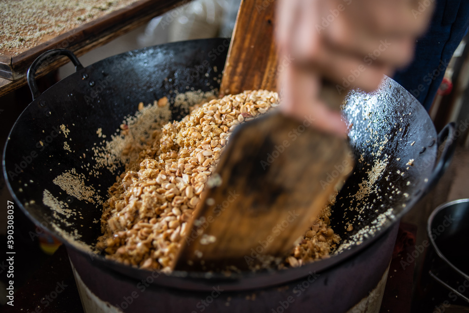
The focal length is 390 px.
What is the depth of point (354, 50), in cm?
36.3
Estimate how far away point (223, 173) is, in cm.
44.8
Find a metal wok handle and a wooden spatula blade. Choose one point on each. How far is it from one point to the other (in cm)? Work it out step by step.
Metal wok handle: at (443, 156), depth ~ 44.8 cm
Wooden spatula blade: at (263, 194), depth ~ 45.5 cm
Offset across the image ~ 21.1 cm
Depth offset = 45.5 - 44.8 = 0.7 cm
Total distance = sqrt(offset across the image**2 + depth offset**2) = sqrt(21.1**2 + 0.7**2) = 21.1 cm
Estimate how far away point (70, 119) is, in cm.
65.4
